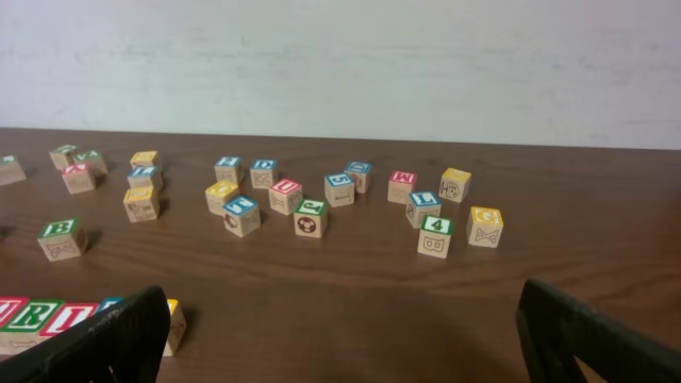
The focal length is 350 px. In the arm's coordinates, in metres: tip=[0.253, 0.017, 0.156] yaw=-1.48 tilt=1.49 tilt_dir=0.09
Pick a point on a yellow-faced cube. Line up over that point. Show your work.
Yellow-faced cube: at (454, 182)
Spot straight below the gripper: below the picture
Gap right in the picture ≈ 0.146 m
Gap up in the picture ≈ 0.323 m
Picture right, in the arm's axes = (cos(yaw), sin(yaw)) = (cos(-1.48), sin(-1.48)) = (0.091, -0.996)
Picture up, in the arm's axes = (-sin(yaw), cos(yaw)) = (0.996, 0.091)
Move = gap right · picture right + gap up · picture up = 0.146 · (0.091, -0.996) + 0.323 · (0.996, 0.091) = (0.335, -0.116) m
Goal = tip + move = (0.253, 0.017) + (0.335, -0.116) = (0.588, -0.099) m
Length of the move = √(0.335² + (-0.116)²) = 0.355 m
Lined up to begin with (within 0.02 m)? 0.355 ≥ 0.02, so no
